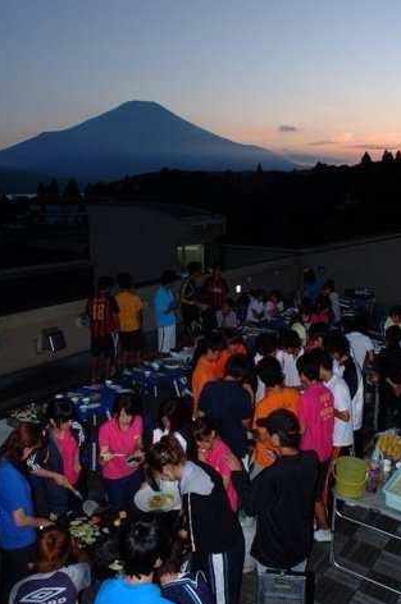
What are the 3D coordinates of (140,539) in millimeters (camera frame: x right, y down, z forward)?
(-290, 1154, 2548)

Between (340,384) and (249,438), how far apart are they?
1.42m

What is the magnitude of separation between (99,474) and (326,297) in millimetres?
5307

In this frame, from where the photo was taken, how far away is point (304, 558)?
3.87m

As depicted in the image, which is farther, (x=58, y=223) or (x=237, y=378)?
(x=58, y=223)

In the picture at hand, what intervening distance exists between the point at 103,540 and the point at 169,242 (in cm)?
1571

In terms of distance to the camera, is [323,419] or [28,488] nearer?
[28,488]

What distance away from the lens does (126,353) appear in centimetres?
952

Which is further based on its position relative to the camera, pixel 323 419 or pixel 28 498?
pixel 323 419

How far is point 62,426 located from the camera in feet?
14.9

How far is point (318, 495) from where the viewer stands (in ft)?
18.2

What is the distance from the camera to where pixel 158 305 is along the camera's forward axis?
9.59m

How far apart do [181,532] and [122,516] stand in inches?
24.5

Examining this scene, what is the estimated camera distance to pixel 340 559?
5085 millimetres

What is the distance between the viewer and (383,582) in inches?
189

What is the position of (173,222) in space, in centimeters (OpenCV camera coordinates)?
(-101, -304, 1892)

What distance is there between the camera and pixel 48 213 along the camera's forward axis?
252 feet

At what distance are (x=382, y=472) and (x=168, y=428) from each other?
206cm

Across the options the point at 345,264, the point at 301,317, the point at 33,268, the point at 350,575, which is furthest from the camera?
the point at 345,264

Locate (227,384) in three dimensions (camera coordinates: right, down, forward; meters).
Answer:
(0.27, 0.82, 5.05)

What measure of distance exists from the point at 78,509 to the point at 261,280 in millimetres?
10569

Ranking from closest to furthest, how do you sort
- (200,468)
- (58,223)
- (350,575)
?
(200,468) < (350,575) < (58,223)

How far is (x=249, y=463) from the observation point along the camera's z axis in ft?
18.4
